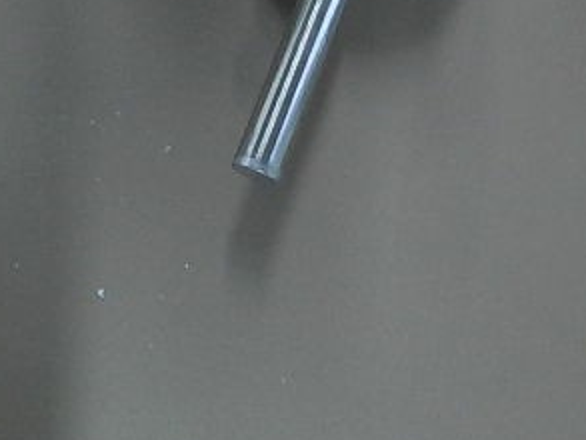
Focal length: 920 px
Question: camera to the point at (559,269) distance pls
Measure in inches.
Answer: Looks like 15.9 in.

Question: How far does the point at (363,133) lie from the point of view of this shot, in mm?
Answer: Somewhere near 395 mm.

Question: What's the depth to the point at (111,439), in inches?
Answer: 15.0 in from the camera.

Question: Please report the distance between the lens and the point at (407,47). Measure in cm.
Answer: Around 39.7 cm.

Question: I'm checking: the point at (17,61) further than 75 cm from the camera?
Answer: no

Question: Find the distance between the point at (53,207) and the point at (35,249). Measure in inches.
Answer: ~0.7 in

